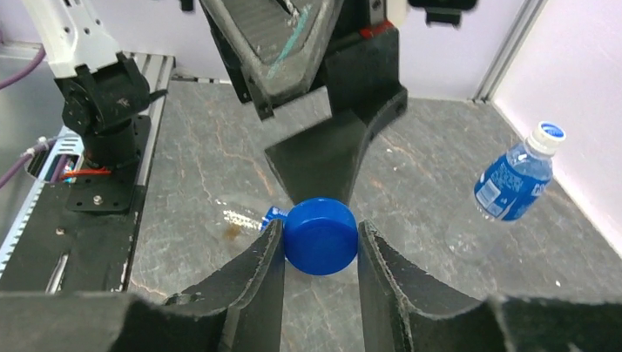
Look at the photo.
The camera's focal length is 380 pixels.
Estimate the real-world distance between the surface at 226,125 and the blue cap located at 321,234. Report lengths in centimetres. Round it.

Around 54 centimetres.

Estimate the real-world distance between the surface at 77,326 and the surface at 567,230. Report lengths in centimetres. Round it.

Around 71 centimetres.

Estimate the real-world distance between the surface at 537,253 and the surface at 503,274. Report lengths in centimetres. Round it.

Around 9 centimetres.

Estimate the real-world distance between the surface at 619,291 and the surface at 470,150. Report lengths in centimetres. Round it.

Around 32 centimetres.

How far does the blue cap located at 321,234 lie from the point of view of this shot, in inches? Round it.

I'd estimate 5 inches.

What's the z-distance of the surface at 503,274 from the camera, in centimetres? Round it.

Approximately 50 centimetres.

